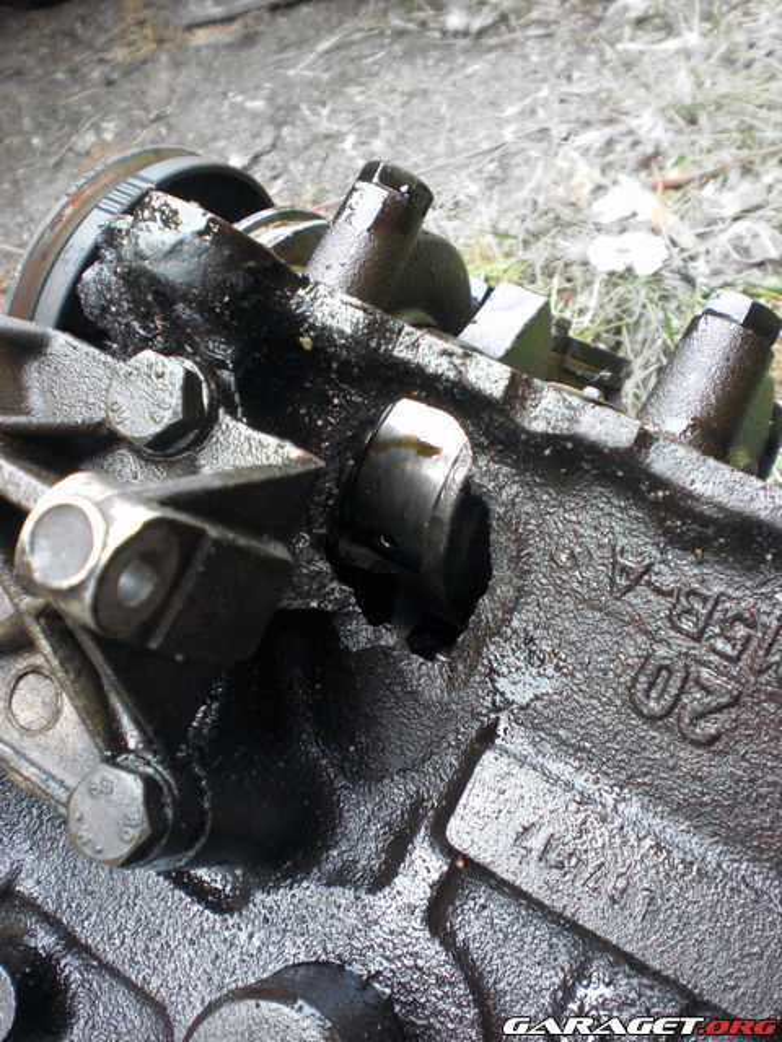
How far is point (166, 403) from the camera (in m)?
0.231
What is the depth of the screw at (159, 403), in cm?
23.6
